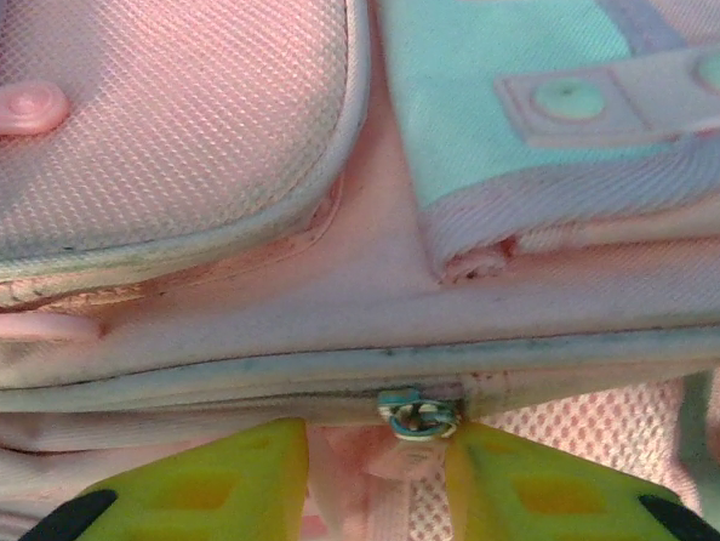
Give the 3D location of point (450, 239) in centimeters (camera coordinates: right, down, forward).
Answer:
(1.5, -0.5, 7.6)

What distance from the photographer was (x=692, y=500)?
0.323 ft

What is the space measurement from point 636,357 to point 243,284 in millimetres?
72

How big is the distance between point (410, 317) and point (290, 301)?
0.02 metres

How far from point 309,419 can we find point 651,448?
7.3 cm

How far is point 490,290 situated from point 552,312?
0.036 feet

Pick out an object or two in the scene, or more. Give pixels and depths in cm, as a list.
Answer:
- metal zip slider (418, 414): 8.4 cm

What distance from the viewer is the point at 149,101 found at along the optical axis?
0.10 meters

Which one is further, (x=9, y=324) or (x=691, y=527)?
(x=9, y=324)

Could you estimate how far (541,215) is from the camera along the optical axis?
0.07 m

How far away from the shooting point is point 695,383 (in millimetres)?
95

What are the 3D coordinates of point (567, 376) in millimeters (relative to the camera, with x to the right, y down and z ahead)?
(38, 19, 84)

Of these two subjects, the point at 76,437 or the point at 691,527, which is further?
the point at 76,437

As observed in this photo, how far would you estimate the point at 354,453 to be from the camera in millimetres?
96

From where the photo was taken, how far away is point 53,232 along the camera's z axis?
0.277 feet

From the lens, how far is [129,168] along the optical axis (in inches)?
3.55

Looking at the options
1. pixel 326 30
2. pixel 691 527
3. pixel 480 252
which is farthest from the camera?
pixel 326 30

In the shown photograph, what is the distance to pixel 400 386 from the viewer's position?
8.6 centimetres
